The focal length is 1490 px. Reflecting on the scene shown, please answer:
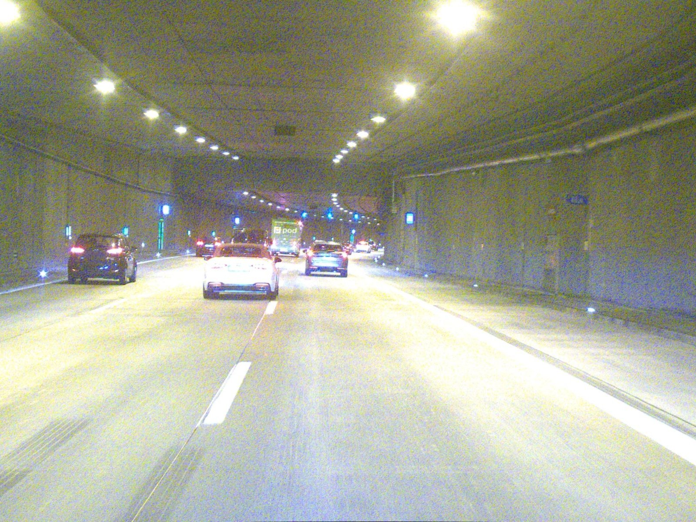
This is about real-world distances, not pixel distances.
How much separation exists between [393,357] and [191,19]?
7188 mm

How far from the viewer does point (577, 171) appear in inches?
1508

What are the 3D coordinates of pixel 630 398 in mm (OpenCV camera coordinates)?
(2804, 1353, 14741)

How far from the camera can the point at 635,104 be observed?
1155 inches

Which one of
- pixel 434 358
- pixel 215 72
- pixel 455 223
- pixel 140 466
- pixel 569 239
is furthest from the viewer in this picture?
pixel 455 223

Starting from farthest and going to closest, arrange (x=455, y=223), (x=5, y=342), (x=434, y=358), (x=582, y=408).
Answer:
(x=455, y=223) > (x=5, y=342) > (x=434, y=358) > (x=582, y=408)

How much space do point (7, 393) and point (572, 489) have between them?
7501 millimetres

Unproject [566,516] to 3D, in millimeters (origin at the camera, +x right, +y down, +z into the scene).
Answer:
(1235, 1435, 8439)

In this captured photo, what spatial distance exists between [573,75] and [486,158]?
86.5 feet

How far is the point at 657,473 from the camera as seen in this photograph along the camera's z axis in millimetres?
9965

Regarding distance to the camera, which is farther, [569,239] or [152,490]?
[569,239]

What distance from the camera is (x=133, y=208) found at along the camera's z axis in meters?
77.3

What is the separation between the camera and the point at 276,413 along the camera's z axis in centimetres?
1329

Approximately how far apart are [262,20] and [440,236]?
56185mm

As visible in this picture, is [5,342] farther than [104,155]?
No

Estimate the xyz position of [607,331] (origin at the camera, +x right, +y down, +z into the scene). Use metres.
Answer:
(4.50, 1.22, 25.86)

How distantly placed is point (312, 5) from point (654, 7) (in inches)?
200

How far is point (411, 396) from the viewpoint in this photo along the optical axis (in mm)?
14750

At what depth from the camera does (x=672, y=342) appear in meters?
23.2

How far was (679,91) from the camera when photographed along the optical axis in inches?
1018

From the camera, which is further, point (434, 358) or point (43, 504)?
point (434, 358)

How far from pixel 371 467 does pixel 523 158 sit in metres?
38.9

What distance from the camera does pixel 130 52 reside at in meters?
28.7
